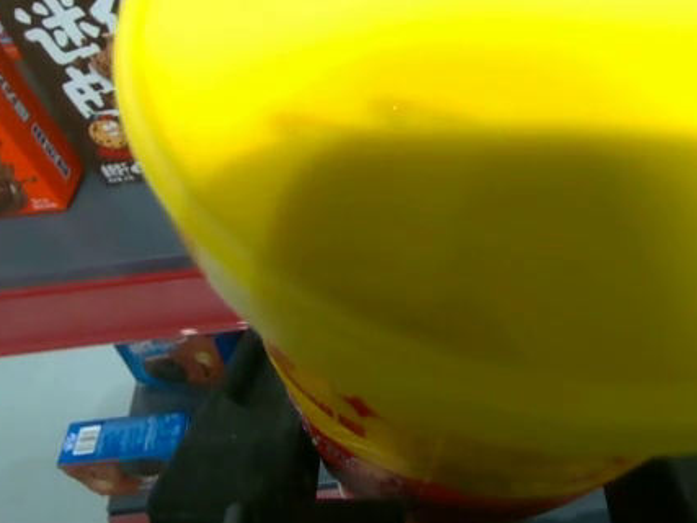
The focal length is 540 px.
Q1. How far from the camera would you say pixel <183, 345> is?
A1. 64.0 cm

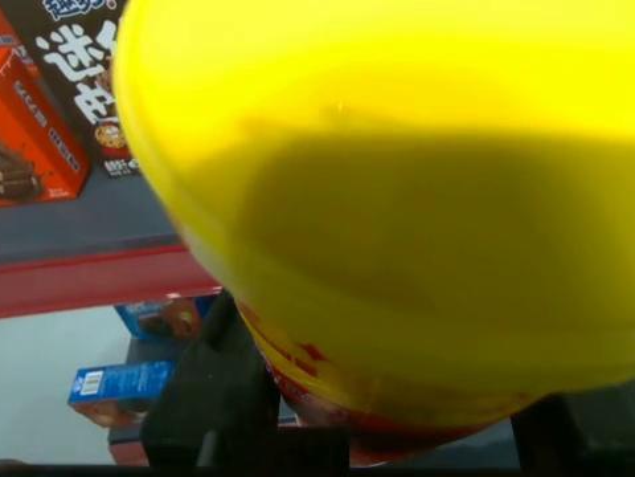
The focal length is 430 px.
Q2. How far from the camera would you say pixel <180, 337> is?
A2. 69.1 cm

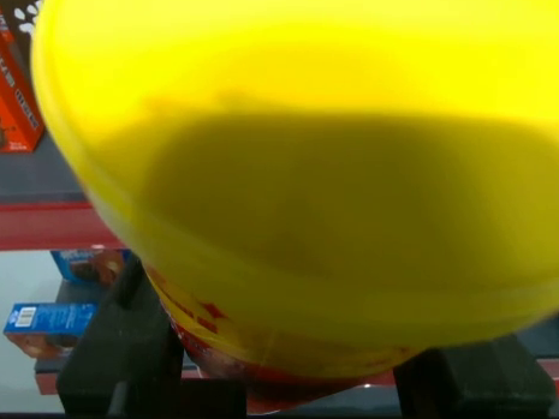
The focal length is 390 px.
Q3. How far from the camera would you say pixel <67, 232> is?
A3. 29.3 cm

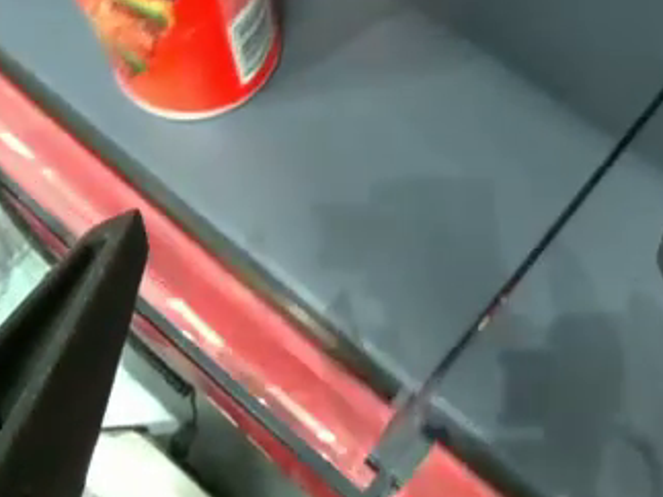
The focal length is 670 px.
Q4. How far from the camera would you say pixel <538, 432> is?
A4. 22.5 cm

